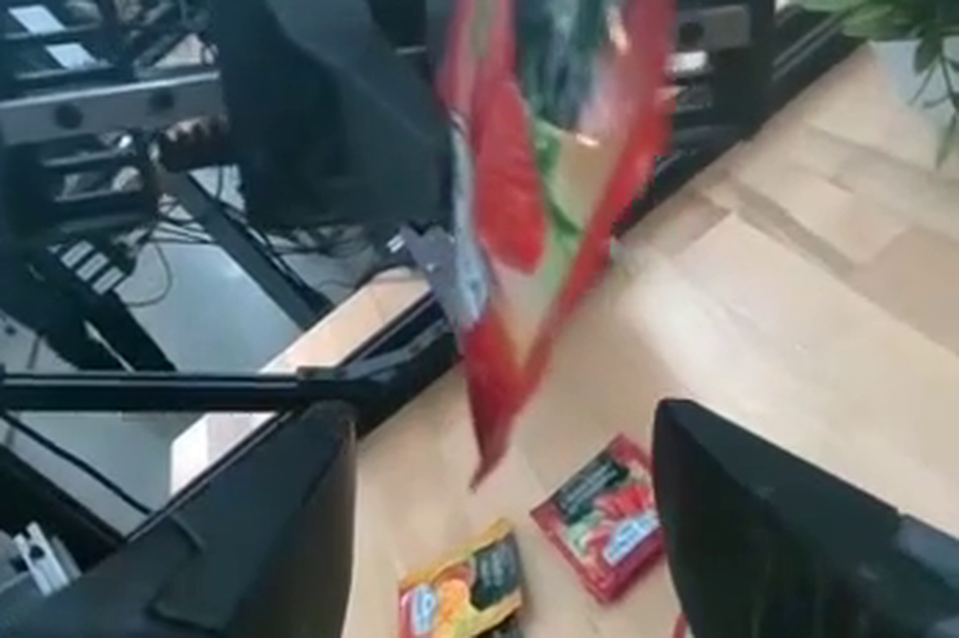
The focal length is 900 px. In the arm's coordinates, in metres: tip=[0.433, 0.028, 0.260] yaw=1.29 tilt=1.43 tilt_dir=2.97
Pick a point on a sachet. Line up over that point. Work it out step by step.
Sachet: at (544, 109)
Spot straight below the gripper: (517, 448)
Gap right in the image ≈ 0.026 m
Gap up in the image ≈ -0.003 m
Image right, in the arm's axes = (cos(yaw), sin(yaw)) = (cos(1.29), sin(1.29)) = (0.277, 0.961)
Image up, in the arm's axes = (-sin(yaw), cos(yaw)) = (-0.961, 0.277)
Move = gap right · image right + gap up · image up = 0.026 · (0.277, 0.961) + (-0.003) · (-0.961, 0.277) = (0.010, 0.024) m
New position = tip + move = (0.433, 0.028) + (0.010, 0.024) = (0.443, 0.052) m
Length of the move = √(0.010² + 0.024²) = 0.026 m
Lined up before the move (within 0.02 m)? 0.026 ≥ 0.02, so no
